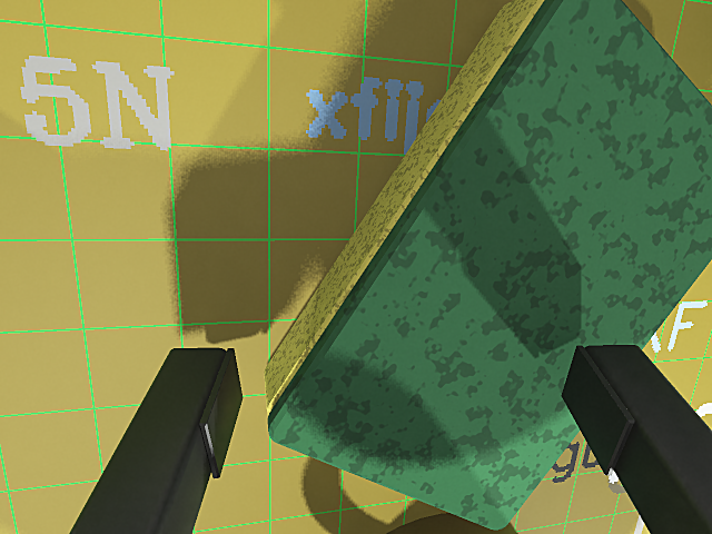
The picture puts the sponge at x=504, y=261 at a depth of 89 mm.
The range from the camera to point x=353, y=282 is 91 mm.
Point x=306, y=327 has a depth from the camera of 99 mm.
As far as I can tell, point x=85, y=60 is 85 mm from the camera.
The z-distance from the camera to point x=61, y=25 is 82 mm.
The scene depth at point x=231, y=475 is 118 mm.
